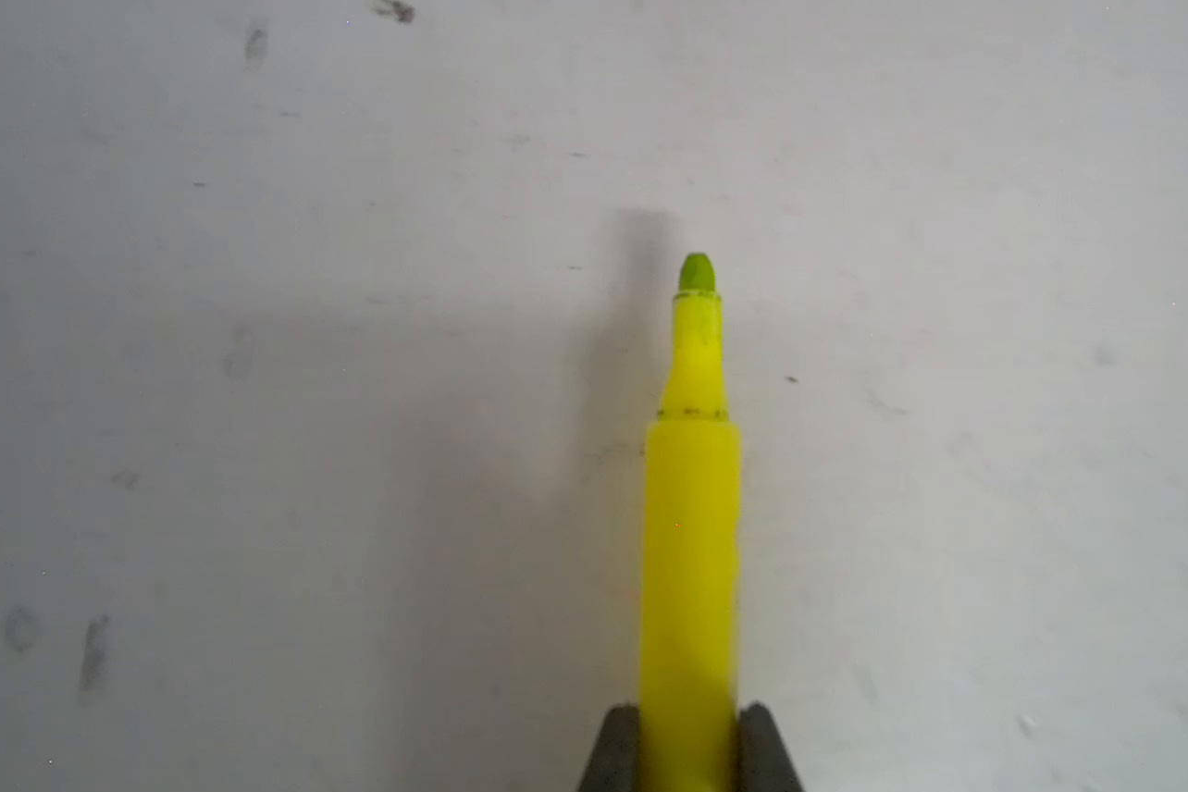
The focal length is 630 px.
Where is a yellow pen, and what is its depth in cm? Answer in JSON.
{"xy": [690, 443], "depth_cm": 9.0}
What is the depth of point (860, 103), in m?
0.127
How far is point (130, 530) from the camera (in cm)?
9.5
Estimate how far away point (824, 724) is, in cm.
11.2
